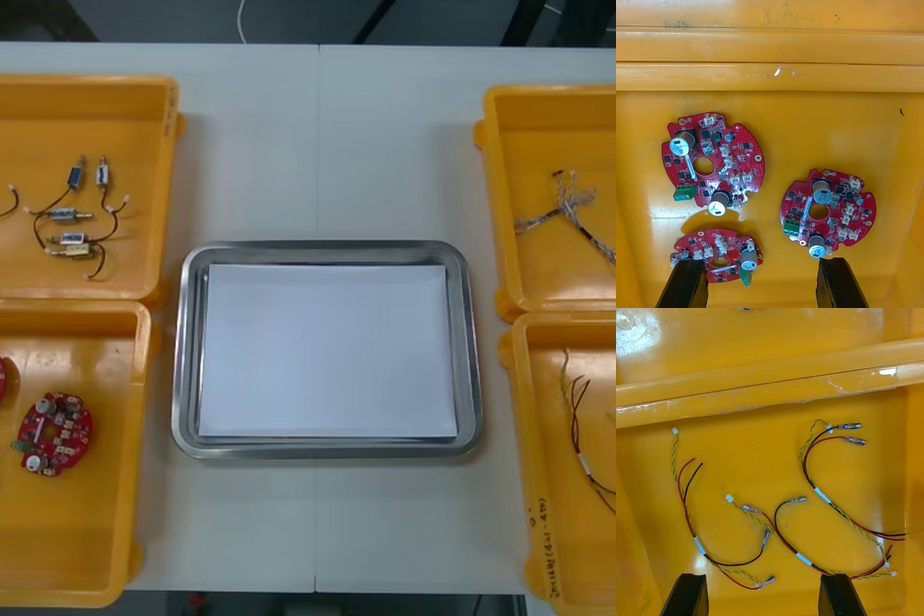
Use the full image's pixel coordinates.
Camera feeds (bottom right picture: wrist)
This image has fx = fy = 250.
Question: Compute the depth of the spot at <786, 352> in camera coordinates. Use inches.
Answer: 9.1 in

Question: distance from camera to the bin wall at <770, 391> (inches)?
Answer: 7.1 in

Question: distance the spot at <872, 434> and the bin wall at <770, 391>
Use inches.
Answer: 5.1 in

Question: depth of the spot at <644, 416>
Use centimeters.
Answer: 18.5 cm

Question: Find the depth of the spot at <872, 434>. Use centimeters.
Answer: 25.4 cm

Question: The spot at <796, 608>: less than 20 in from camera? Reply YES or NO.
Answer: YES

